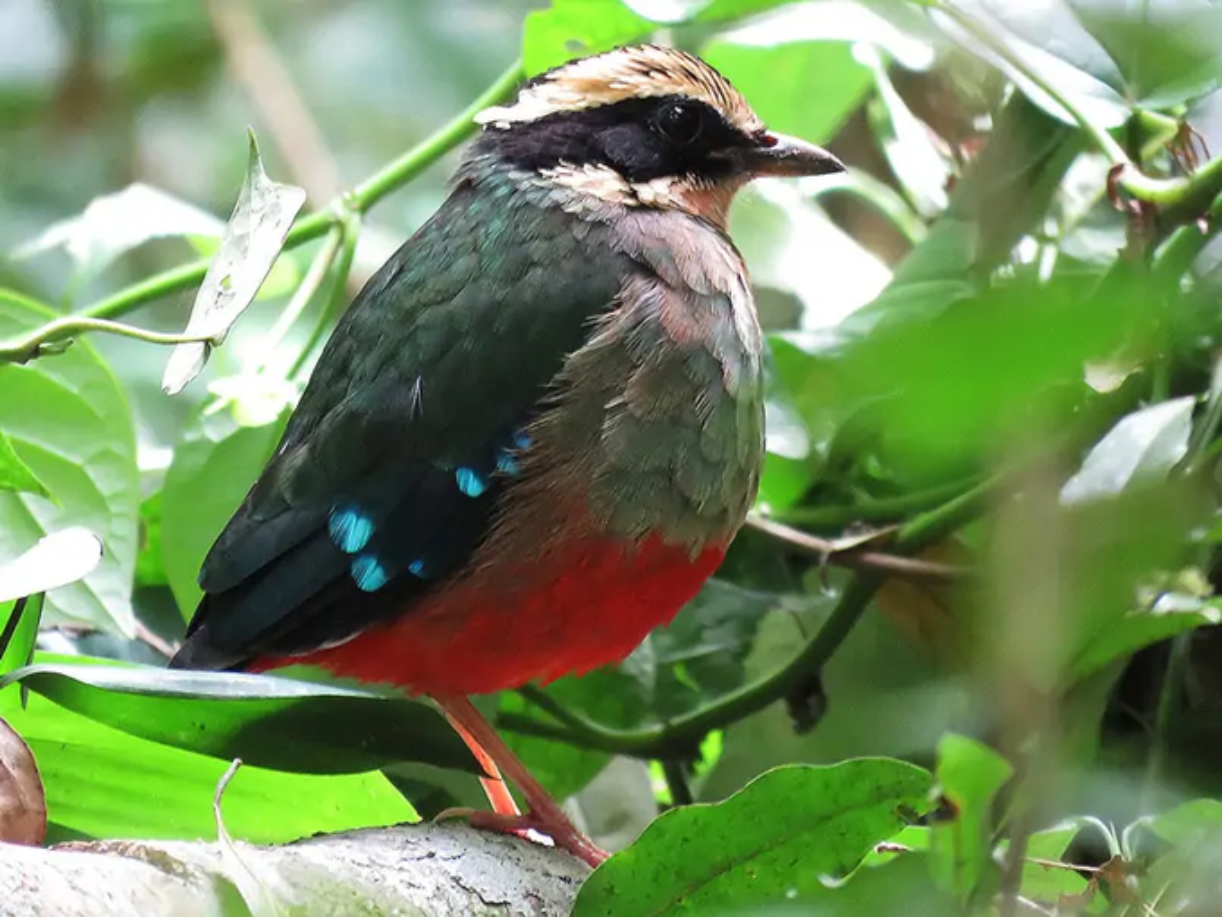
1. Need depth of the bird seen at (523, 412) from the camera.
47.5 cm
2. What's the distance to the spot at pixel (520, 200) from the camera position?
51.2 cm
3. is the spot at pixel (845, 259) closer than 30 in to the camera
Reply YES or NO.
YES
